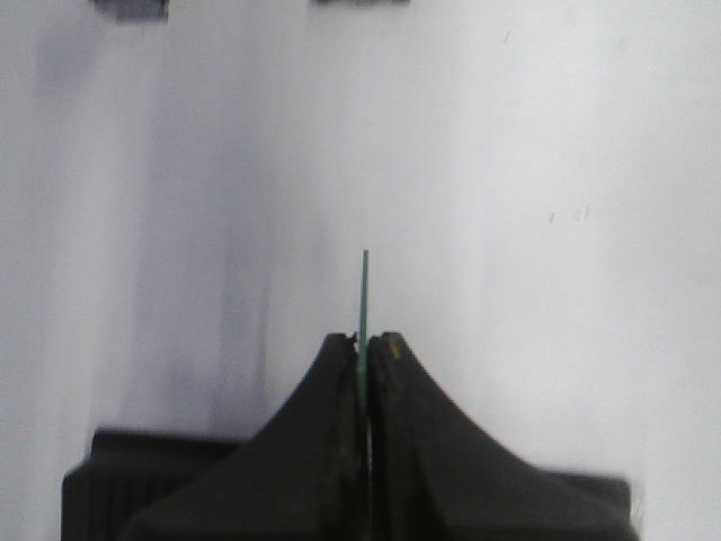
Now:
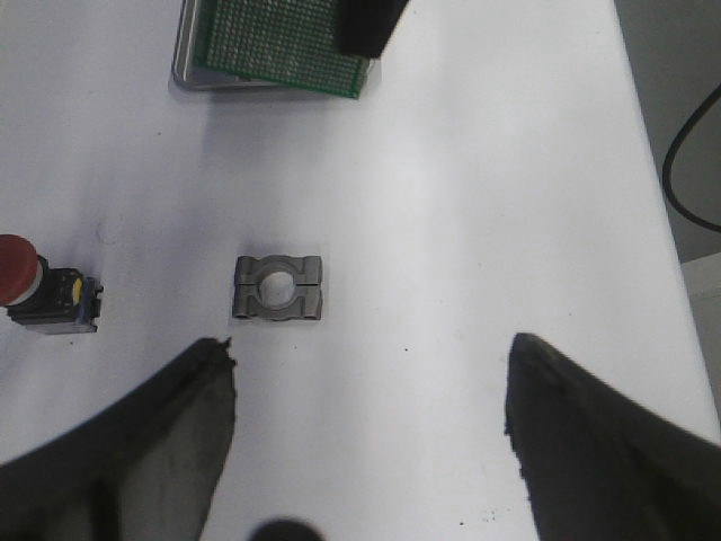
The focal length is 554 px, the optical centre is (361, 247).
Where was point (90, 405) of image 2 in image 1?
[172, 95]
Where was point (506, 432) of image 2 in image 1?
on the gripper
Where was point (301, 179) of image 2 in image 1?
out of view
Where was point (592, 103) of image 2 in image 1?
out of view
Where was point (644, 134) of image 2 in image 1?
out of view
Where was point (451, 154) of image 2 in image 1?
out of view
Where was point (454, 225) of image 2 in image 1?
out of view
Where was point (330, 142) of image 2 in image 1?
out of view
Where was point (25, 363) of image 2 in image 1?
[99, 54]
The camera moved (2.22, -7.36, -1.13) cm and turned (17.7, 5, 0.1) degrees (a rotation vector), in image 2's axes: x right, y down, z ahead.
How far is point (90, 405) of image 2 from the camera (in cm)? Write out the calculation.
In image 1: (172, 95)
Lens distortion: small
Without the rotation = (172, 95) rotated by (-17.7, -5, -0.1) degrees = (124, 268)
Shift in y = 268 − 405 = -137 px
Pixels from centre = 268 − 247 = 21 px
Depth = (focal length × move down − pixels from centre × move ahead) ÷ shift = (554 × (-7.36) − 21 × (-1.13)) ÷ (-137) = (-4077.44 − (-23.73)) ÷ (-137) = -4053.71 ÷ (-137) = 29.6 cm
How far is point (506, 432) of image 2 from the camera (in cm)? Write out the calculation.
In image 1: it moves with the camera, so can't triangulate
Depth by eye ≈ 11.0 cm
